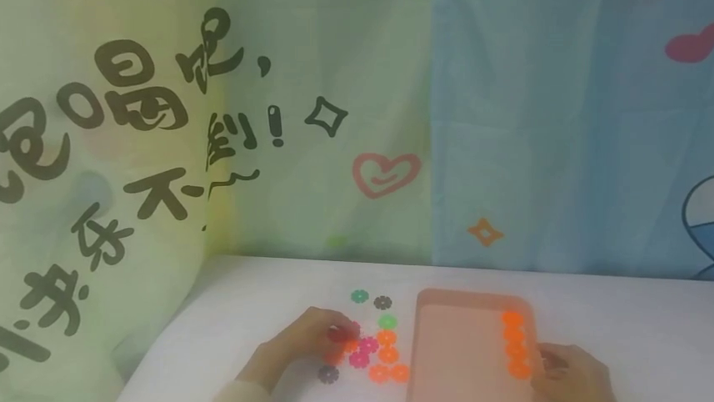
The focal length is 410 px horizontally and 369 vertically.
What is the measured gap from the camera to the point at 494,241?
0.738 m

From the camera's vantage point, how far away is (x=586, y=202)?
65.6 centimetres

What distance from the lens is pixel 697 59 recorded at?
20.54 inches

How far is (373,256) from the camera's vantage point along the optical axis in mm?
855

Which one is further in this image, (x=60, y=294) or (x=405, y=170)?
(x=405, y=170)

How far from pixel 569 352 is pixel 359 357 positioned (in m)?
0.296

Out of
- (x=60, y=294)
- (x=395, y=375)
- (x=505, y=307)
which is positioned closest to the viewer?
(x=60, y=294)

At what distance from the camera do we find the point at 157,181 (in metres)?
0.612

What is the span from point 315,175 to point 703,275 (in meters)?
0.711

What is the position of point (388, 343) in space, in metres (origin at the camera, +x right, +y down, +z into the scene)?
(0.050, 0.255, 0.656)

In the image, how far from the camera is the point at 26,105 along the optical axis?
1.477 ft

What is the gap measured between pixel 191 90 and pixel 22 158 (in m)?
0.214

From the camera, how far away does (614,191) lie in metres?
0.641

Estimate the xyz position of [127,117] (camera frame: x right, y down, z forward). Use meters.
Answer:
(-0.306, -0.123, 0.549)

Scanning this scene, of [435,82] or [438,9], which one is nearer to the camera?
[438,9]

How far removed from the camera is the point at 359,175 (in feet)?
2.329

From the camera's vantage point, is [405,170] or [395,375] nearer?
[395,375]

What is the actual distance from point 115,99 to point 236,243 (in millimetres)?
397

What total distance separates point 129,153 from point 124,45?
15.7 centimetres

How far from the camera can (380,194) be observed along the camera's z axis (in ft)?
2.411

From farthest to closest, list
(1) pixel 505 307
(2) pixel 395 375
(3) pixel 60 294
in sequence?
(1) pixel 505 307 > (2) pixel 395 375 > (3) pixel 60 294

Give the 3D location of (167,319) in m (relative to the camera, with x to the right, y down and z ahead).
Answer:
(-0.332, 0.232, 0.707)

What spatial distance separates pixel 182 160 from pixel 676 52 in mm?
667
